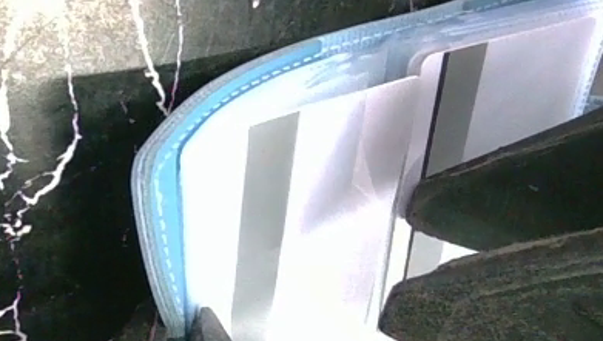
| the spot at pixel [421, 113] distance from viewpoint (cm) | 16 |
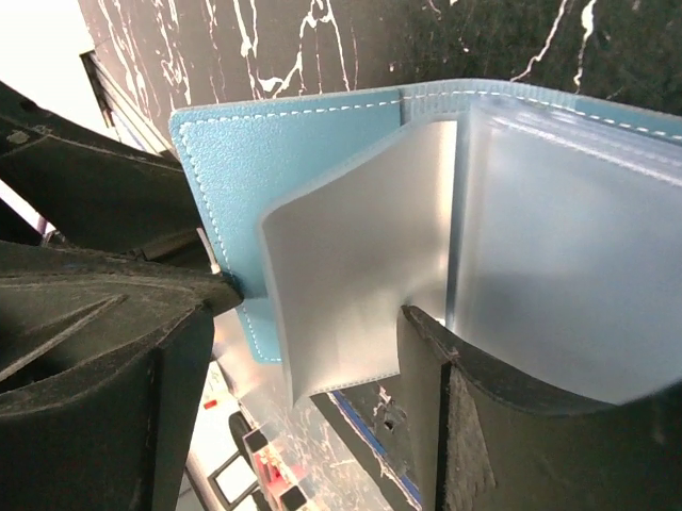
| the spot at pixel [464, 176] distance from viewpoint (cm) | 13 |
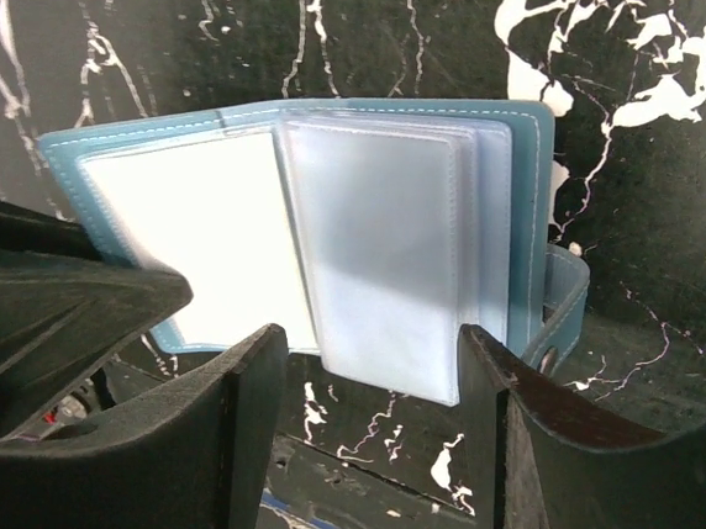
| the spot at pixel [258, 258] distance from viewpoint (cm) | 20 |
